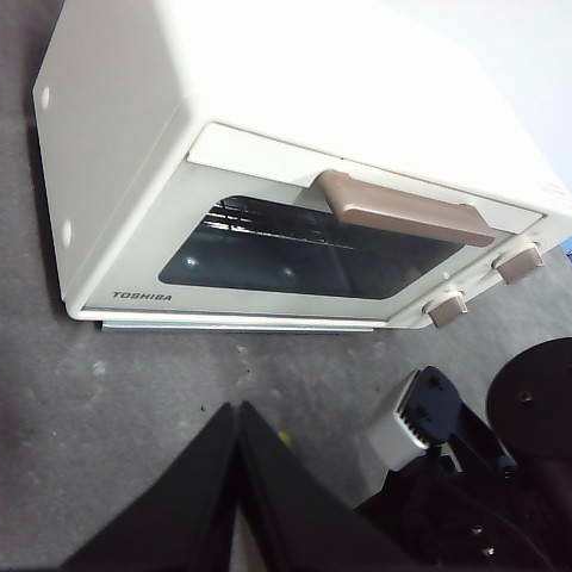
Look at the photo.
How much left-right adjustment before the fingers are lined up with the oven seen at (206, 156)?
1.5 cm left, more or less.
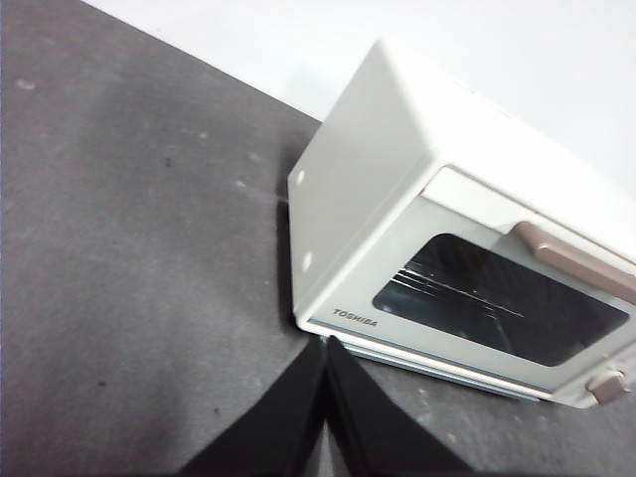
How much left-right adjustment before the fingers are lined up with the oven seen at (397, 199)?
4.4 cm right, more or less.
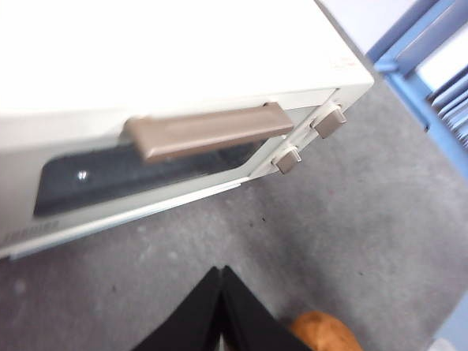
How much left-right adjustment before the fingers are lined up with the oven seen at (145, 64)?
4.7 cm left, more or less.
